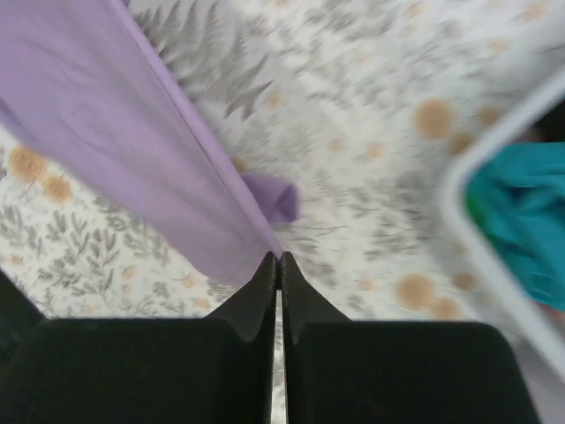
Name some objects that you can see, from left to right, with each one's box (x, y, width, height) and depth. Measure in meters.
- white plastic bin: [440, 68, 125, 314]; 0.267 m
- teal cloth: [467, 142, 98, 168]; 0.285 m

